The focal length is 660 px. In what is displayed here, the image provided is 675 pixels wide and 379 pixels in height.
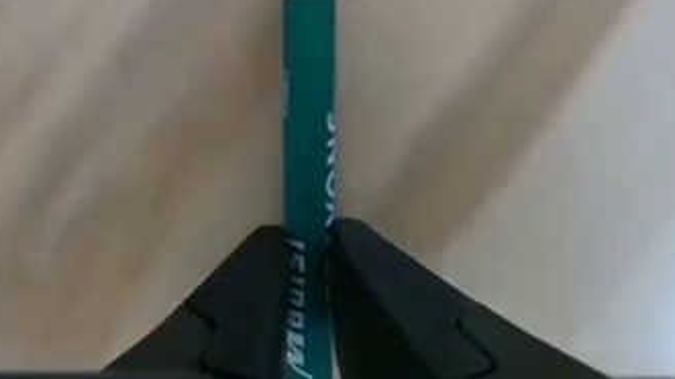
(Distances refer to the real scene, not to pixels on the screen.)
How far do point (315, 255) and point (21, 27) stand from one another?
0.057m

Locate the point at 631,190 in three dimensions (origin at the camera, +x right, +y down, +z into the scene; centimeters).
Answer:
(4.4, 0.0, 10.8)

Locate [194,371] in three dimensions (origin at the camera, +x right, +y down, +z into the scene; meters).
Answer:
(-0.013, 0.017, 0.060)

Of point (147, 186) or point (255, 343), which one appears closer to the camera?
point (255, 343)

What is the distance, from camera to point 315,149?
9.6 cm

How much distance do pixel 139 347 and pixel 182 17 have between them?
53 millimetres

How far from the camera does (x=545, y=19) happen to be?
0.333ft

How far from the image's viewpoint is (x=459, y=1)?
0.100 metres

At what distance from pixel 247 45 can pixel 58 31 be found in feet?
0.096

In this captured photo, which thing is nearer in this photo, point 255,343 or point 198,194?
point 255,343

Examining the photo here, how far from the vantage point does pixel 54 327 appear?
0.103 meters

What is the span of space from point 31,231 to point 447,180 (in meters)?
0.066

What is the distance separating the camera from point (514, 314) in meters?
0.110

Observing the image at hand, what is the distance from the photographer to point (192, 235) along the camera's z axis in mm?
103

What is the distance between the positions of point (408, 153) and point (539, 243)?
2.5cm

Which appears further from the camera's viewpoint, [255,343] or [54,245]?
[54,245]

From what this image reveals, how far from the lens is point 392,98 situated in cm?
10.2

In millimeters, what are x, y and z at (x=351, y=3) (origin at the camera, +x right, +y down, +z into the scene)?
(2, -28, 98)

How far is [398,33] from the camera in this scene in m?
0.100

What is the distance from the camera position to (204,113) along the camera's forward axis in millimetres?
99

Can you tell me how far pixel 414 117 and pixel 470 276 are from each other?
27mm
